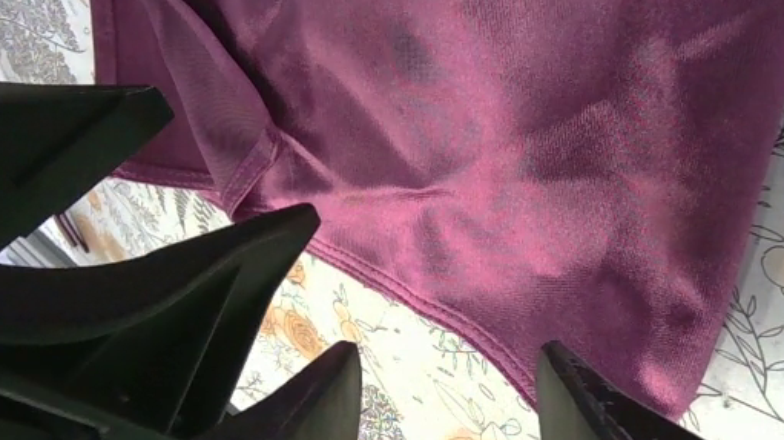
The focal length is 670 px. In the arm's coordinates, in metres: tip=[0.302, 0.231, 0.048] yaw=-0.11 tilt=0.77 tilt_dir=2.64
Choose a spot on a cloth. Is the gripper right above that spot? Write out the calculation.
Cloth: at (479, 71)
Going straight down, the gripper lands at: (550, 276)
Gap right in the image: about -0.024 m
Gap up in the image: about 0.049 m
Image right, in the arm's axes = (cos(yaw), sin(yaw)) = (cos(-0.11), sin(-0.11)) = (0.994, -0.110)
Image up, in the arm's axes = (-sin(yaw), cos(yaw)) = (0.110, 0.994)
Move = gap right * image right + gap up * image up = -0.024 * (0.994, -0.110) + 0.049 * (0.110, 0.994) = (-0.018, 0.051) m
New position = tip + move = (0.302, 0.231) + (-0.018, 0.051) = (0.284, 0.282) m
Distance to move = sqrt((-0.018)^2 + 0.051^2) = 0.054 m
Lined up (within 0.02 m)? 0.054 >= 0.02, so no
